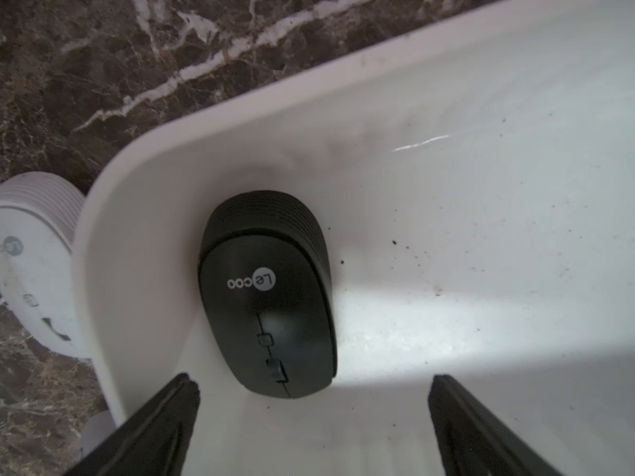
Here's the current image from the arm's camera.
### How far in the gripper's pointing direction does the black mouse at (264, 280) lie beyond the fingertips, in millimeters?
It's 26 millimeters.

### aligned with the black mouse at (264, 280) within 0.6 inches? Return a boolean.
False

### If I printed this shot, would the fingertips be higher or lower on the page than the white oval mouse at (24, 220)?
The fingertips are lower in the shot.

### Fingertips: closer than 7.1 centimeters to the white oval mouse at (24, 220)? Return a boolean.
False

